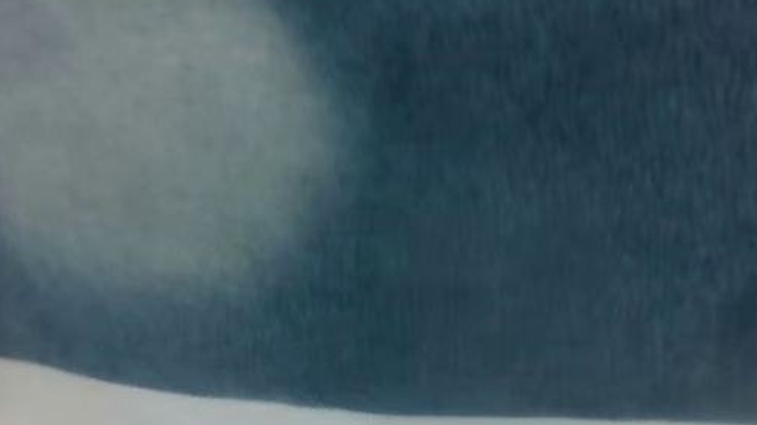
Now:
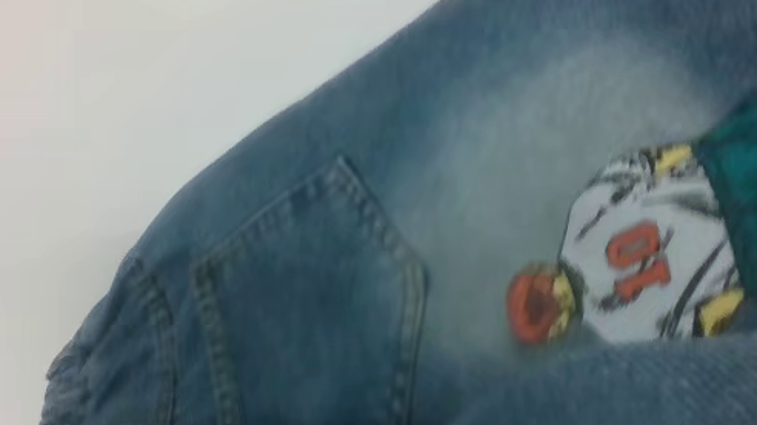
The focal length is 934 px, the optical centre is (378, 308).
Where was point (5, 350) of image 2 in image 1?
out of view
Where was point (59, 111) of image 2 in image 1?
out of view
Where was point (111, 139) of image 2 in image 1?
out of view
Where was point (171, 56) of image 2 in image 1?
out of view
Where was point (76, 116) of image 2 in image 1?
out of view
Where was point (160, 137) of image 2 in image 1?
out of view
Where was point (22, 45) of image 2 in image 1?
out of view
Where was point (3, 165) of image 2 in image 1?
out of view
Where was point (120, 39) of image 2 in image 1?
out of view
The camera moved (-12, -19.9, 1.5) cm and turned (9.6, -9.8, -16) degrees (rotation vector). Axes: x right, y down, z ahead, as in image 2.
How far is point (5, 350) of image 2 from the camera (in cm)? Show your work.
In image 1: out of view, so can't triangulate
Depth by eye: about 65.4 cm
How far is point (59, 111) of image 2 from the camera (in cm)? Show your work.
In image 1: out of view, so can't triangulate
Depth by eye: about 59.5 cm
